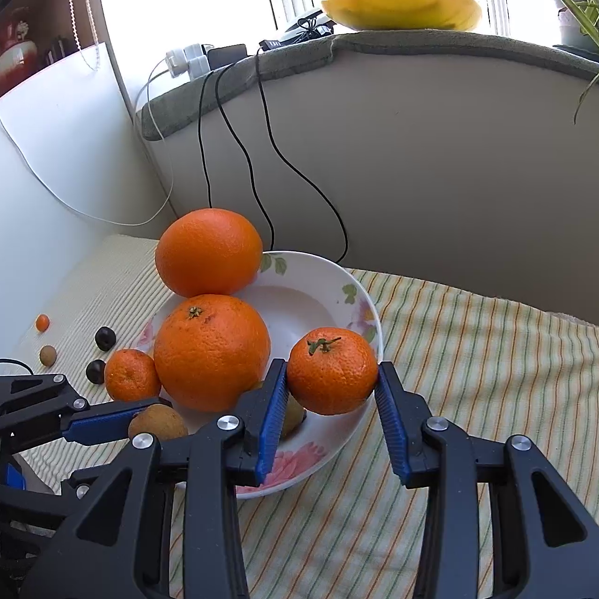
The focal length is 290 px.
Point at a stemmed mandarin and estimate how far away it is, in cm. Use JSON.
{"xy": [331, 369], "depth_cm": 10.0}
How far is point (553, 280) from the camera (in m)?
0.298
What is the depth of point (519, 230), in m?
0.282
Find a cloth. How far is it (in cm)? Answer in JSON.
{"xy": [513, 374], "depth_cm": 14.5}
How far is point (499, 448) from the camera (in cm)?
6.4
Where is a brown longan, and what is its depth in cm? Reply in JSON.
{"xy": [156, 420], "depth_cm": 9.1}
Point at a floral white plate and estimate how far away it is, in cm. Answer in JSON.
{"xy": [308, 291], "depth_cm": 20.2}
